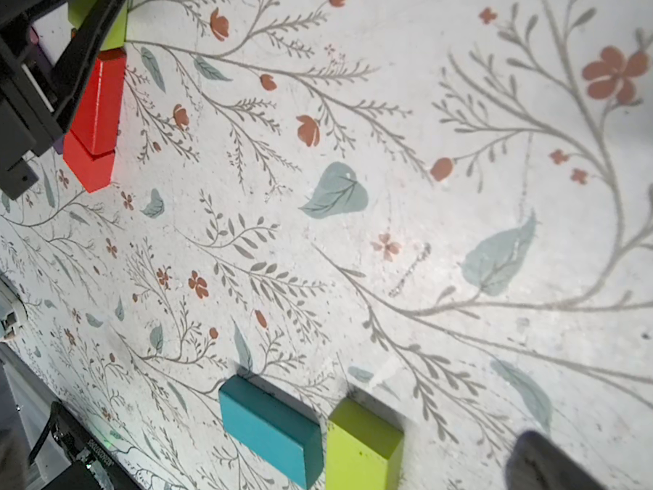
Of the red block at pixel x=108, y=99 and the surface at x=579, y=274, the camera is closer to the surface at x=579, y=274.
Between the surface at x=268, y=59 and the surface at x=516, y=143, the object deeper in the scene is the surface at x=268, y=59.
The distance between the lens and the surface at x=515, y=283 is 0.162m.
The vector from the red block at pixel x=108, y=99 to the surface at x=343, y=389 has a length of 0.179m.
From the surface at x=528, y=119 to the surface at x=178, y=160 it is 0.166m.
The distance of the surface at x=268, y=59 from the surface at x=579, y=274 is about 0.122m.
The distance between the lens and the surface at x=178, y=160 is 0.240m.
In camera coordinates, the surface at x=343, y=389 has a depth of 0.234m.
